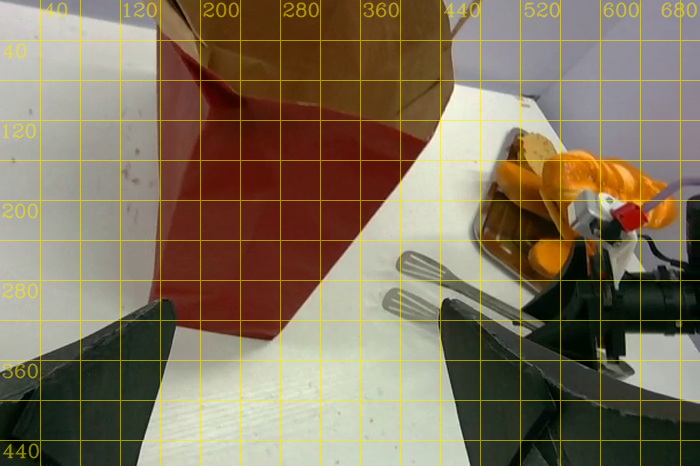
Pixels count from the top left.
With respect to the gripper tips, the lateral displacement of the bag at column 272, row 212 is 30 mm left.
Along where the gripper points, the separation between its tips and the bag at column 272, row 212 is 106 mm.
